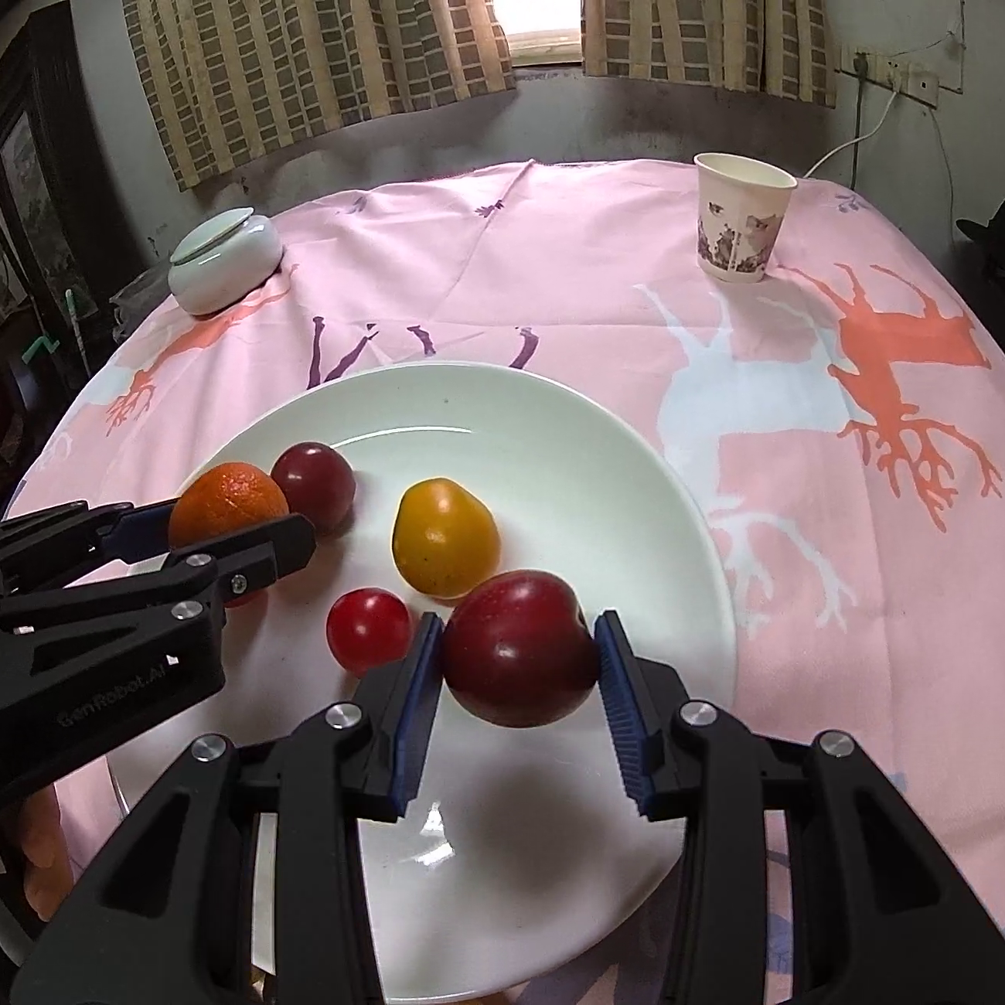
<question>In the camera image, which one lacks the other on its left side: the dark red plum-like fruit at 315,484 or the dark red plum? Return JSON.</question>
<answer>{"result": "the dark red plum-like fruit"}</answer>
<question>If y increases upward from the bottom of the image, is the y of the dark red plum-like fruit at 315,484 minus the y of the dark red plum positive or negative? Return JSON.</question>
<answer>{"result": "positive"}</answer>
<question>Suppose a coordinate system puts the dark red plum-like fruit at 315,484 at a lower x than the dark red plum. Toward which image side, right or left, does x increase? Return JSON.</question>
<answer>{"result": "right"}</answer>
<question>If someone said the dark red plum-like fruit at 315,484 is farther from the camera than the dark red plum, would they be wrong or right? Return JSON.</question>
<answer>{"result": "right"}</answer>
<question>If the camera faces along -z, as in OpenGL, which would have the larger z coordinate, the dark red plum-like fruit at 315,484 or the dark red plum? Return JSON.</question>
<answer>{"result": "the dark red plum"}</answer>
